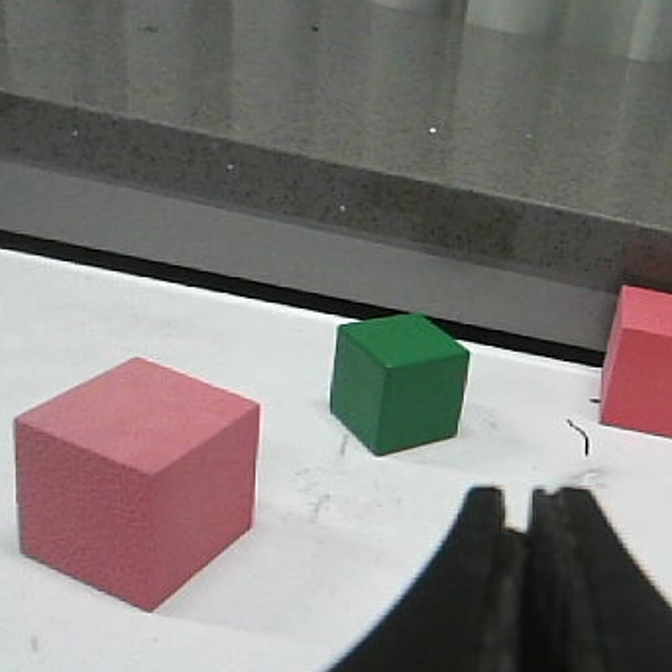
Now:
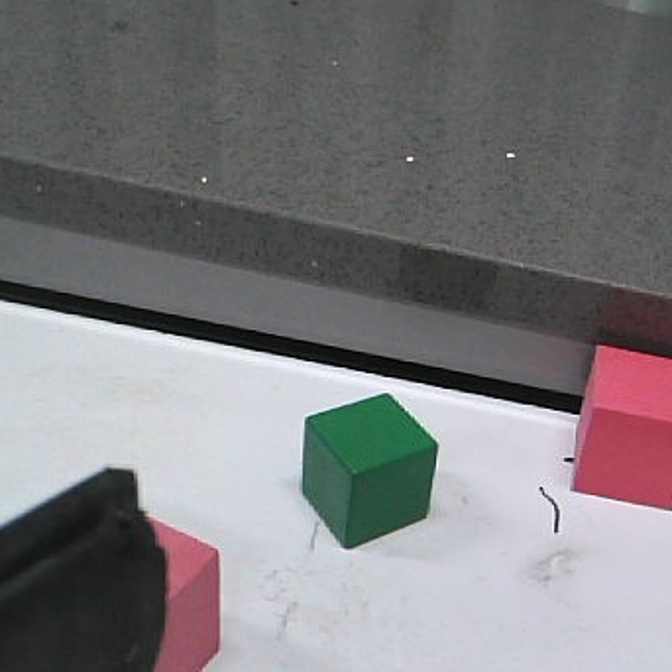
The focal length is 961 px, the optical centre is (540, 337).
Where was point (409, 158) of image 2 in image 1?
[432, 129]
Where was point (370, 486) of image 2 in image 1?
[402, 388]
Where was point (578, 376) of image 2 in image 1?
[600, 327]
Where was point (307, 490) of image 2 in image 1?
[335, 407]
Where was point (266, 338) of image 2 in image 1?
[288, 293]
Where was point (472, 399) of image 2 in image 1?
[493, 350]
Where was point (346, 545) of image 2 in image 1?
[377, 452]
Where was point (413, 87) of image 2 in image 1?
[431, 88]
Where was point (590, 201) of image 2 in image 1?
[608, 169]
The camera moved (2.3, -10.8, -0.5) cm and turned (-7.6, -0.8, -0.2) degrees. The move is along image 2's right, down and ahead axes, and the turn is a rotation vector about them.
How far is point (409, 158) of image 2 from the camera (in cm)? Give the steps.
Same point in image 1: (432, 129)
Lens distortion: small
Without the rotation = (432, 129) rotated by (7.6, 0.8, 0.2) degrees = (443, -9)
Disparity in y = -9 - 158 = -167 px
Pixels from centre = -9 - 337 = -346 px
Depth = (focal length × move down - pixels from centre × move ahead) / disparity = (961 × (-10.8) - (-346) × (-0.5)) / (-167) = (-10378.8 - 173) / (-167) = -10551.8 / (-167) = 63.2 cm
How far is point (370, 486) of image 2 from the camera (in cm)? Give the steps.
Same point in image 1: (402, 388)
Lens distortion: small
Without the rotation = (402, 388) rotated by (7.6, 0.8, 0.2) degrees = (415, 260)
Disparity in y = 260 - 486 = -226 px
Pixels from centre = 260 - 337 = -77 px
Depth = (focal length × move down - pixels from centre × move ahead) / disparity = (961 × (-10.8) - (-77) × (-0.5)) / (-226) = (-10378.8 - 38.5) / (-226) = -10417.3 / (-226) = 46.1 cm
